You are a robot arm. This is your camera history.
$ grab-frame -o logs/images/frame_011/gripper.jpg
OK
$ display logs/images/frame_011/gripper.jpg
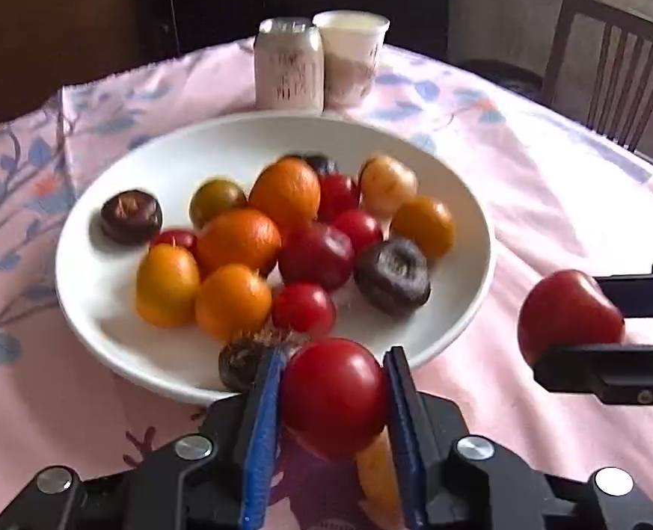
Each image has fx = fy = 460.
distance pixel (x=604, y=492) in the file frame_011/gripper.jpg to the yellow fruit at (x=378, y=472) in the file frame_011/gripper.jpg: 11.0cm
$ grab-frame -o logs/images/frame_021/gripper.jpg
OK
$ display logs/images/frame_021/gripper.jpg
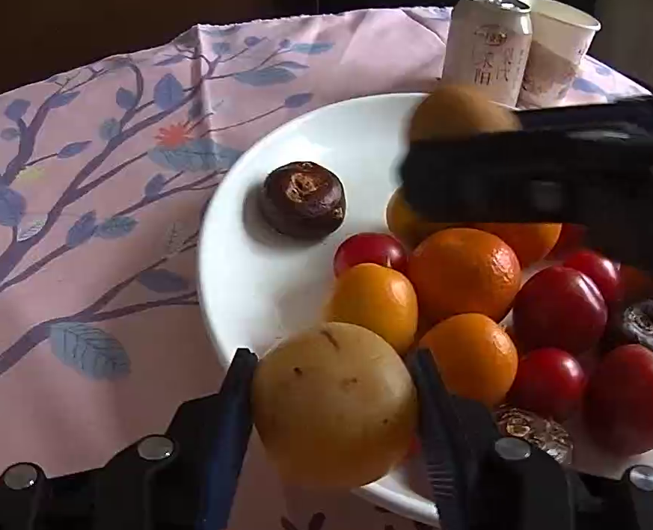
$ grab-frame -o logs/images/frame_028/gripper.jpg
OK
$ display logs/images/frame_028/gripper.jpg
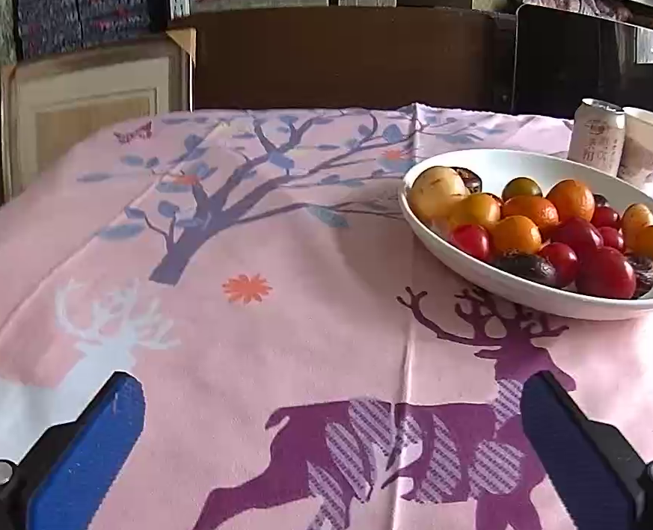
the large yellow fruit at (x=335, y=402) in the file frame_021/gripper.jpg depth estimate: 9.9cm
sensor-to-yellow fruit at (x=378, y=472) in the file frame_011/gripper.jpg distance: 16.1cm
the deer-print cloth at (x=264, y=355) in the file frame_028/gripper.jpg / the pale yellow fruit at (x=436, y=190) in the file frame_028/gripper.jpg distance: 17.5cm
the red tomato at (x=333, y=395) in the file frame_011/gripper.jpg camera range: 10.6cm
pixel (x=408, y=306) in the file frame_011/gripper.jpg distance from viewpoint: 22.6cm
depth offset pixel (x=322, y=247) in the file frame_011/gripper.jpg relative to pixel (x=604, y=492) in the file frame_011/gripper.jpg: 16.8cm
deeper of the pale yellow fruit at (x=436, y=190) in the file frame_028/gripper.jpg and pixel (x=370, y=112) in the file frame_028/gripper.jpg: pixel (x=370, y=112) in the file frame_028/gripper.jpg
